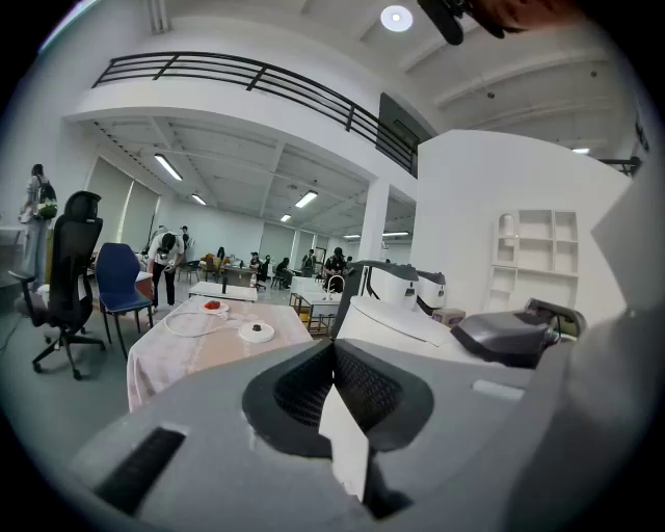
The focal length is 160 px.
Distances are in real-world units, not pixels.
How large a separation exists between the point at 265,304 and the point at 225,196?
5.279 metres

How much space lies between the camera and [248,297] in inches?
61.61

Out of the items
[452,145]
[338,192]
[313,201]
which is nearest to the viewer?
[452,145]

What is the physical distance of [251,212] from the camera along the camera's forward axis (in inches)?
210.76

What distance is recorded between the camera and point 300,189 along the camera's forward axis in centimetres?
361.3

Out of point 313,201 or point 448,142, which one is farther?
point 313,201

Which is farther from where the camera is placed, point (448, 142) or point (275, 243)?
point (275, 243)

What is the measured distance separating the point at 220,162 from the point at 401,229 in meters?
5.226

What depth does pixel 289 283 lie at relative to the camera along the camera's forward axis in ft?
17.561

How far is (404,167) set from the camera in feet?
8.959

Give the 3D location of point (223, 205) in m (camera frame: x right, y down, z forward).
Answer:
(-4.084, -2.189, 4.999)

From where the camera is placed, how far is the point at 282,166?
2686mm

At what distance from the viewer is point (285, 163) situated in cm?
256.6

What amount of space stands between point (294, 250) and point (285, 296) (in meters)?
1.624

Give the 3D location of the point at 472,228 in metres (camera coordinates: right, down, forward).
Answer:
(1.937, -0.494, 1.735)

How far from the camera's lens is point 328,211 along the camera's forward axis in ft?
15.554

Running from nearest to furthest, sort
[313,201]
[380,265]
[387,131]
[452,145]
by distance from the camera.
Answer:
[380,265] < [452,145] < [387,131] < [313,201]

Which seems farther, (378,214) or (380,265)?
(378,214)

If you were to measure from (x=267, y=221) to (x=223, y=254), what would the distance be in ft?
6.731

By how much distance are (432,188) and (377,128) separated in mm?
1480

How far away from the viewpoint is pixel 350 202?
11.786 feet

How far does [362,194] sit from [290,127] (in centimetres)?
222.2

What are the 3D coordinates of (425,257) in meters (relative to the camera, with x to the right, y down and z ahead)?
(1.525, -0.104, 2.370)
